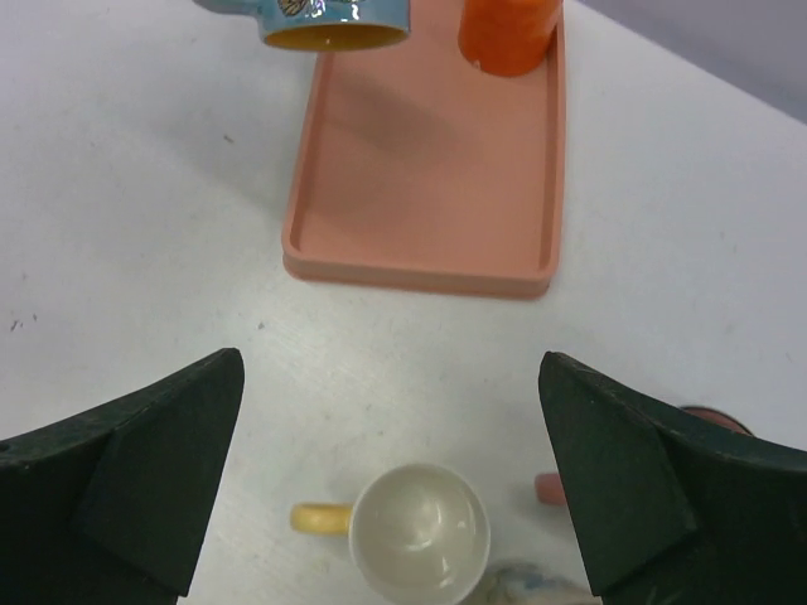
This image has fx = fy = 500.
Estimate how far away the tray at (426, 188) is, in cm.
43.5
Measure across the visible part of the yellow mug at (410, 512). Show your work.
Actual size ~ 7.3 cm
Edge pixels: (363, 574), (444, 469)
Size in pixels = sqrt((444 - 363)**2 + (574 - 469)**2) = 133 px
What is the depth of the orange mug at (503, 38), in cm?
46.2
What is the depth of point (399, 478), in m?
0.30
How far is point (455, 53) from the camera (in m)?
0.48
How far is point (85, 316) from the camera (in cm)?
40.5
